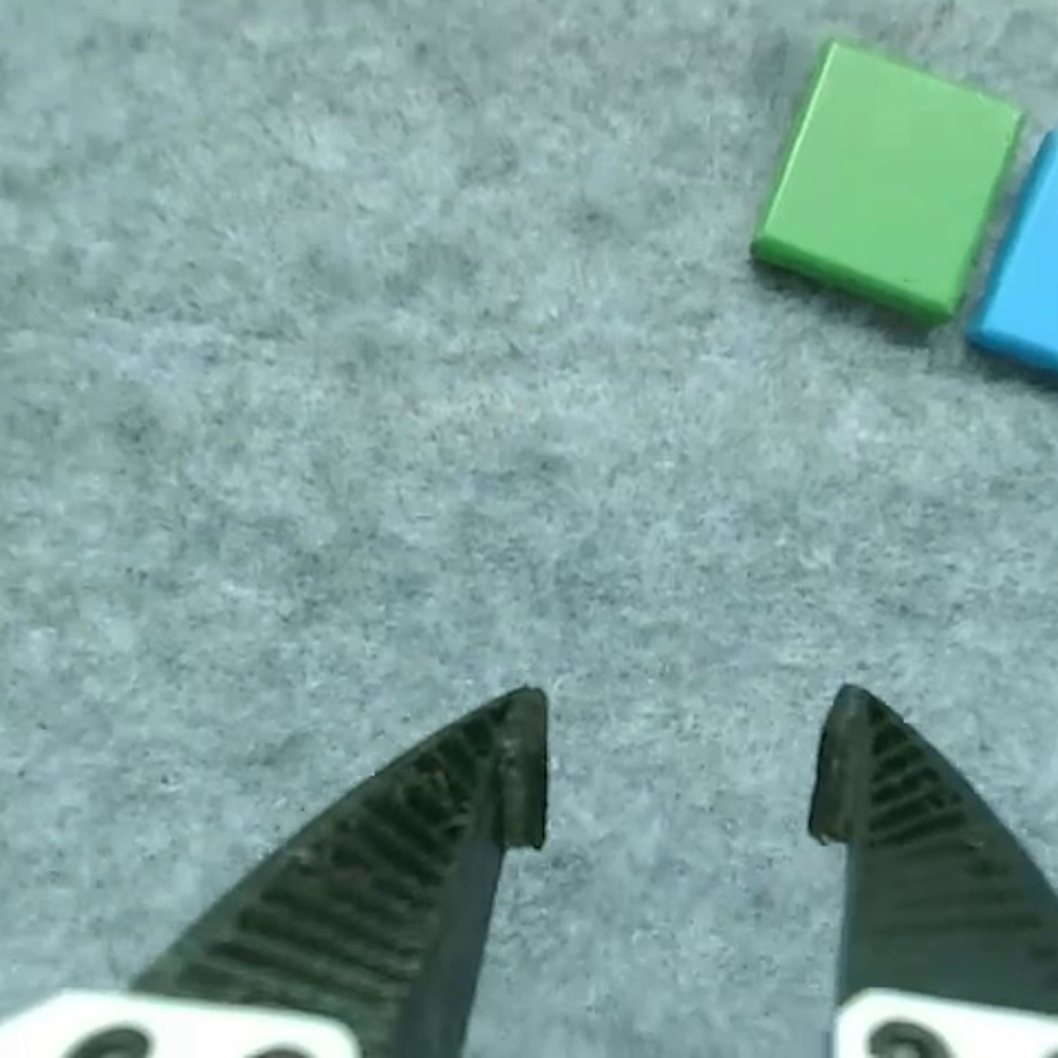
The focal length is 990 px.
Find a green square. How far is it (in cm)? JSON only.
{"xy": [898, 159], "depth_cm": 16.4}
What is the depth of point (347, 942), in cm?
8.4
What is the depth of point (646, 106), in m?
0.172
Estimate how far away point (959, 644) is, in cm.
17.1
